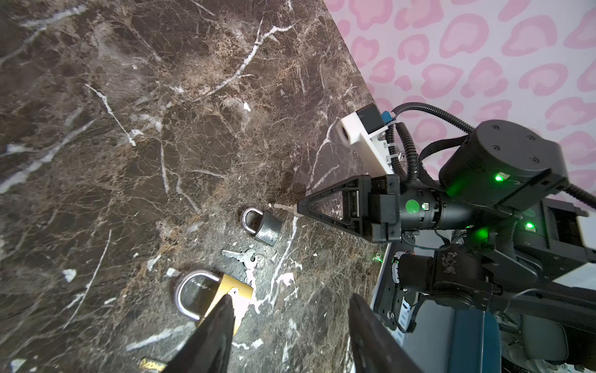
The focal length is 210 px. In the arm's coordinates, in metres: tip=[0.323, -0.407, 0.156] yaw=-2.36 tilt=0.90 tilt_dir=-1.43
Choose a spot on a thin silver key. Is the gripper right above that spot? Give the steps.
Thin silver key: pixel (283, 207)
Where the gripper would land: (201, 269)
Offset right in the image ≈ 0.102 m
Offset up in the image ≈ 0.063 m
Image right, in the arm's axes = (cos(yaw), sin(yaw)) = (cos(-2.36), sin(-2.36)) = (-0.710, -0.704)
Image up, in the arm's axes = (-sin(yaw), cos(yaw)) = (0.704, -0.710)
Move = offset right × image right + offset up × image up = 0.102 × (-0.710, -0.704) + 0.063 × (0.704, -0.710) = (-0.028, -0.117) m
Target = tip + move = (0.323, -0.407) + (-0.028, -0.117) = (0.295, -0.524) m
Distance to move = √((-0.028)² + (-0.117)²) = 0.120 m
Lined up (within 0.02 m)? 0.120 ≥ 0.02, so no
